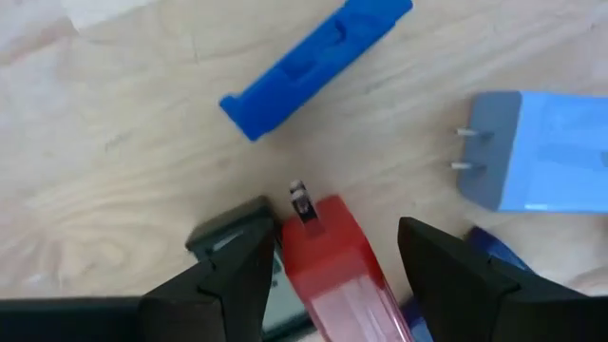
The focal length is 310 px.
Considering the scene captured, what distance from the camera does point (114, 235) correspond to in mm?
130

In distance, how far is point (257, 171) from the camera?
129mm

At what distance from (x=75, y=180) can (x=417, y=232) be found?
0.429ft

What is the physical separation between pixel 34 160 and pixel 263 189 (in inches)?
3.54

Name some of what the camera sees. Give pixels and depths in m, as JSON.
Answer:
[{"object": "small red block", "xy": [327, 261], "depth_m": 0.087}]

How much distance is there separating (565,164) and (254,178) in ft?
0.385

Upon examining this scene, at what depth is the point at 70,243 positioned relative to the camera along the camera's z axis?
13.0 cm

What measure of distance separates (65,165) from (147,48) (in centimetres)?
5.7

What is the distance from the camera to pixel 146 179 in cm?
12.5

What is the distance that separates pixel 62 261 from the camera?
0.131m

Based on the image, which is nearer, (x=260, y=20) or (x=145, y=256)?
(x=260, y=20)

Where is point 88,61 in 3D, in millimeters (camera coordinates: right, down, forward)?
(-80, -42, 112)

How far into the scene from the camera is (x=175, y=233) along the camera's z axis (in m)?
0.133

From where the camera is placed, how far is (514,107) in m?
0.110

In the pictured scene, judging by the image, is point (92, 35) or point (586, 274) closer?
point (92, 35)

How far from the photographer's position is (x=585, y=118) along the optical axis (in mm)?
106

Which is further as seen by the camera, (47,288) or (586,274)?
(586,274)

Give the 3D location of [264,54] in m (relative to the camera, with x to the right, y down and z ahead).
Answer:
(-0.016, -0.046, 0.117)
